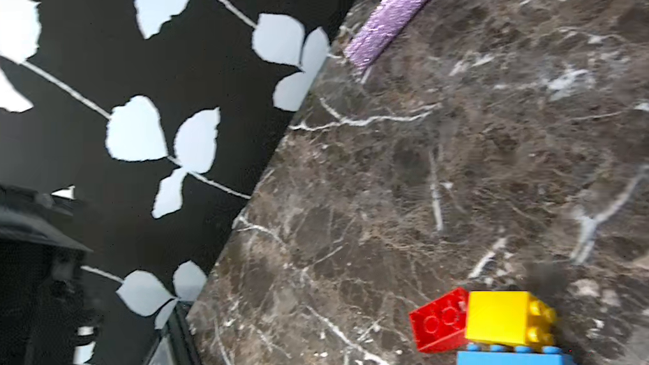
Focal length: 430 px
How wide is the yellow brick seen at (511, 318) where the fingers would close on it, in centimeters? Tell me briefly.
Width-wise, the yellow brick seen at (511, 318) comes in at 3.2cm.
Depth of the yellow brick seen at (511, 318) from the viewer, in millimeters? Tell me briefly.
The yellow brick seen at (511, 318) lies at roughly 277mm from the camera.
